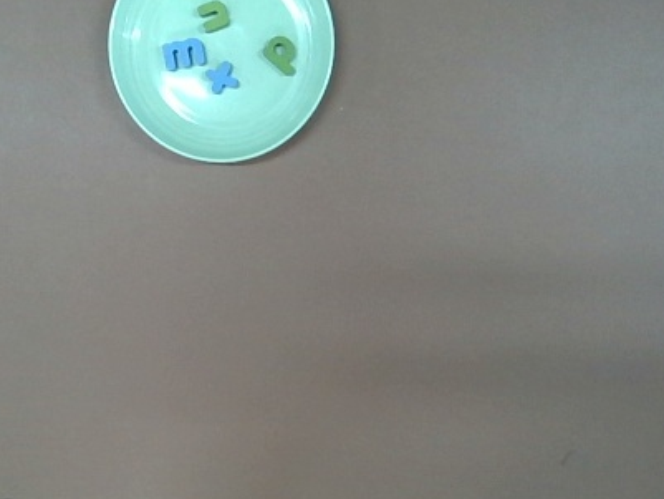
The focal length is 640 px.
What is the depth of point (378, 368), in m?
0.64
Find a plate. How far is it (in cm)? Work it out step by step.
Pixel: (222, 25)
Edge pixels: (108, 43), (333, 43)
Size in the image = 333 − 108 = 225 px
Real size ≈ 19.9 cm
Depth = focal length × real size ÷ size in the image = 640 × 19.9 ÷ 225 = 56.6 cm
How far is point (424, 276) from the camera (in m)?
0.62
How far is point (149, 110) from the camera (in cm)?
58.8
